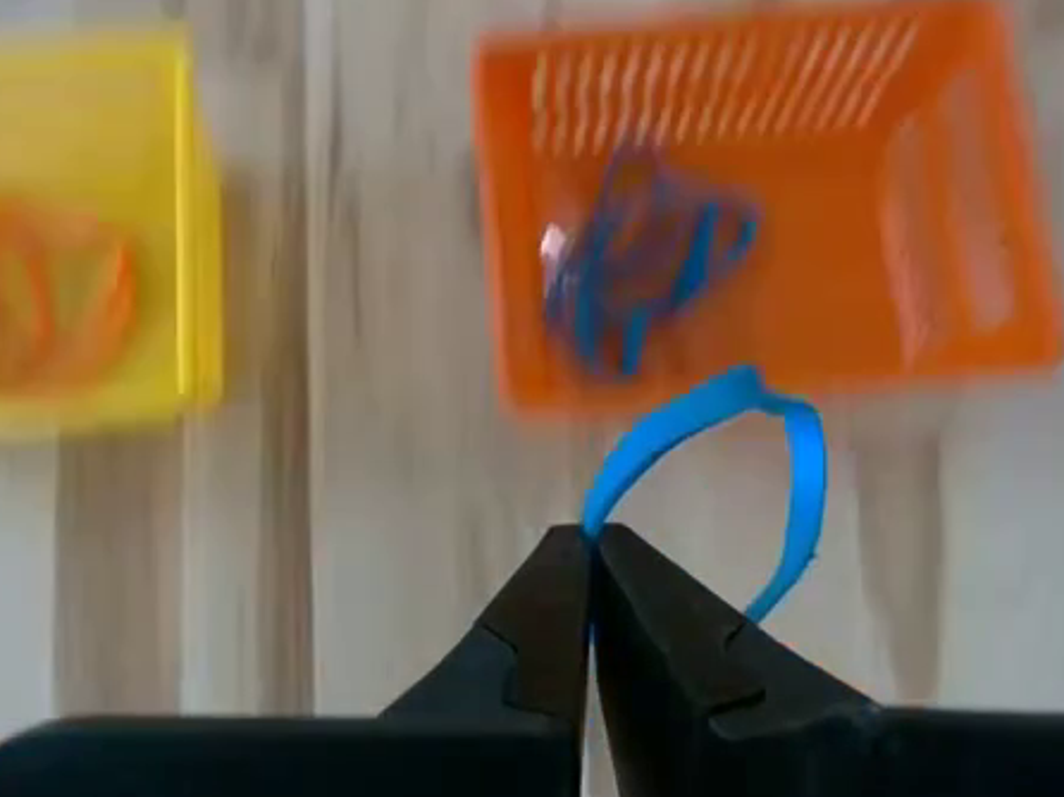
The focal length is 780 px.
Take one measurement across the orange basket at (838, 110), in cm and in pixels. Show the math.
True size ≈ 15.1 cm
Edge pixels: (486, 230), (1034, 178)
Size in pixels = sqrt((1034 - 486)^2 + (230 - 178)^2) = 550 px
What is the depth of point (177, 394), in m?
0.21
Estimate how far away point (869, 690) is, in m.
0.25
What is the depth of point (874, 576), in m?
0.25
